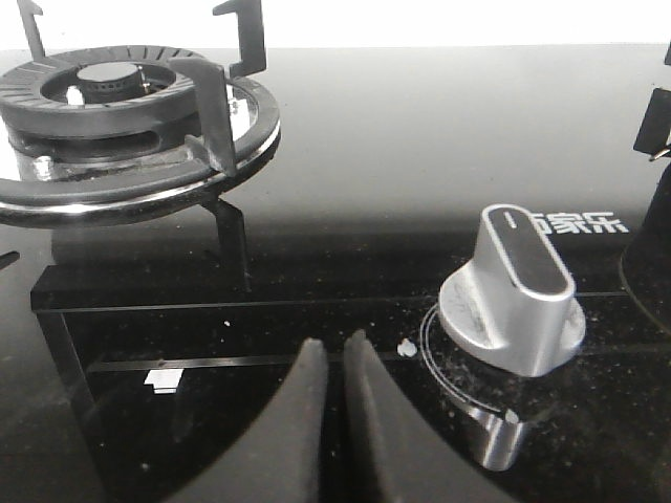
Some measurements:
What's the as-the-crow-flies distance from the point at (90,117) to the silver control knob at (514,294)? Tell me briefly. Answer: Around 22.5cm, point to point.
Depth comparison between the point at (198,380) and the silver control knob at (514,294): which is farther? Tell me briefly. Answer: The point at (198,380) is farther.
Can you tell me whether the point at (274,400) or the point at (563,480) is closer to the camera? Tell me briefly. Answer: The point at (274,400) is closer to the camera.
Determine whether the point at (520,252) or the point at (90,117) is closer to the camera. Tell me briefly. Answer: Closer: the point at (520,252)
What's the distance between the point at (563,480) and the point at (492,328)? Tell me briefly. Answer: They're about 4.0cm apart.
